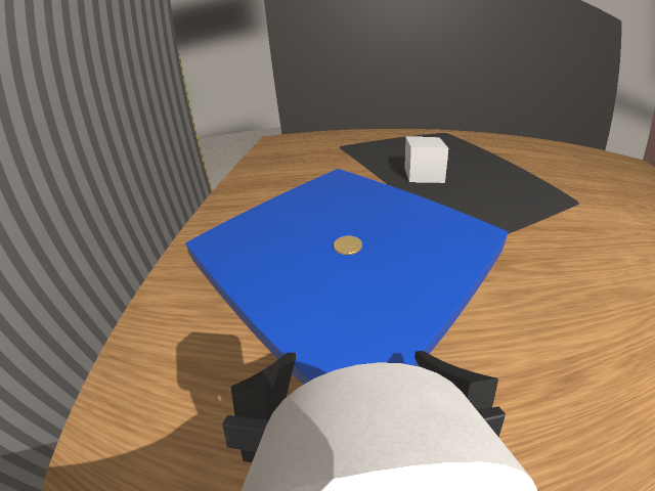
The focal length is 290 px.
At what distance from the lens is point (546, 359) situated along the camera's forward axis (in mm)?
154

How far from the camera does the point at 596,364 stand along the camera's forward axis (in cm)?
13.7

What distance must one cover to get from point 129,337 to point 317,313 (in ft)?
0.561

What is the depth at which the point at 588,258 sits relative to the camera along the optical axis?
0.739ft

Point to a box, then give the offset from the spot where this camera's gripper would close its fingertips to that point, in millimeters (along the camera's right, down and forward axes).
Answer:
(348,292), offset (0, -23, 62)

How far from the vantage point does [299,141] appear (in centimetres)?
58.1

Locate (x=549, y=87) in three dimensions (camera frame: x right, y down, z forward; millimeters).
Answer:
(743, -530, 661)

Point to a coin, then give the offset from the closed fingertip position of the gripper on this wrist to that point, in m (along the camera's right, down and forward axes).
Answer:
(347,244), offset (0.002, -0.056, 0.102)

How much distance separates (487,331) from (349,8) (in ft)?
2.798

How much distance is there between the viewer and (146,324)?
21.3 centimetres

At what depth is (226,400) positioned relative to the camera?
160 millimetres

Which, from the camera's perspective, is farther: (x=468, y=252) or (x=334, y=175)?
(x=334, y=175)

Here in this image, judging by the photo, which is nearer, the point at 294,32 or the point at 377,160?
the point at 377,160

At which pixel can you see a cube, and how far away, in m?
(426,160), 0.360 m

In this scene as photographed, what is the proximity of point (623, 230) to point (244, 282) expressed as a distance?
48.9 cm

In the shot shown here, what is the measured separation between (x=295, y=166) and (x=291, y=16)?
21.94 inches

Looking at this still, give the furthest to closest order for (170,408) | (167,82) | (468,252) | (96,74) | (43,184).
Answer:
(167,82), (96,74), (43,184), (468,252), (170,408)

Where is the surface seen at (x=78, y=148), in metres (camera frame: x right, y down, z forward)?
(-0.382, -0.148, 0.307)

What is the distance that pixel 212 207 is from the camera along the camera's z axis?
0.375 metres

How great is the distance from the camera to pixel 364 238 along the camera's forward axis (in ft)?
0.808
